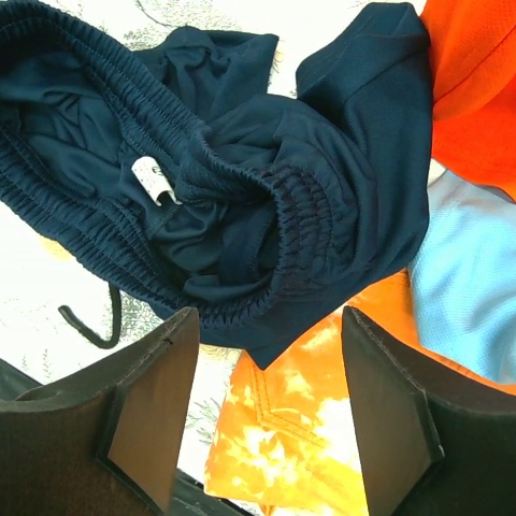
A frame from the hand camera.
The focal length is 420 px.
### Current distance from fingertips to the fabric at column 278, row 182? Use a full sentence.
The gap between the jaw tips and the fabric at column 278, row 182 is about 66 millimetres.

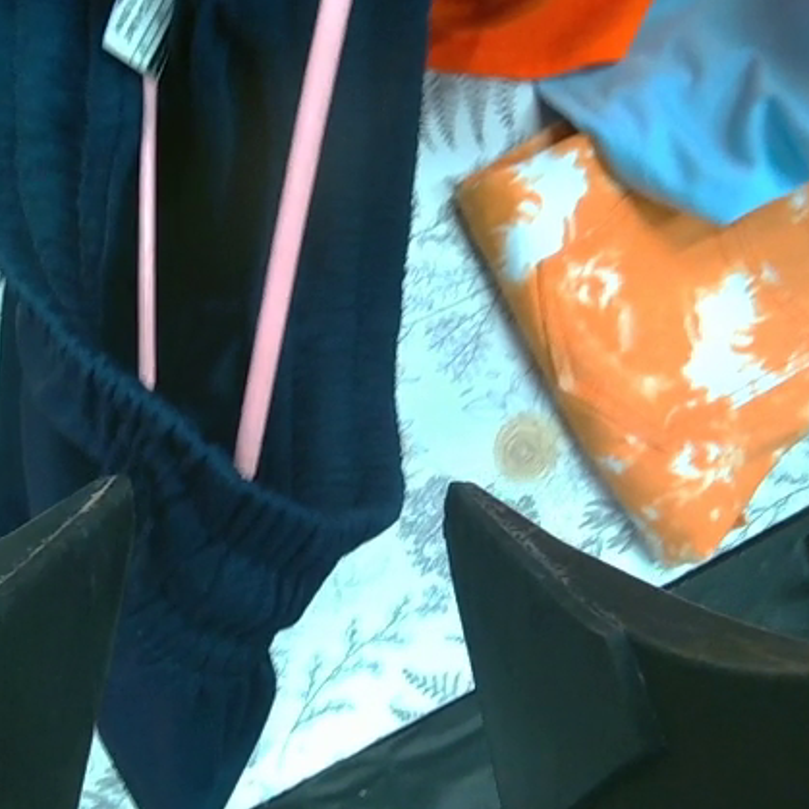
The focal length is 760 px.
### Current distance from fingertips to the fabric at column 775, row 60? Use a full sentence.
The gap between the jaw tips and the fabric at column 775, row 60 is about 395 millimetres.

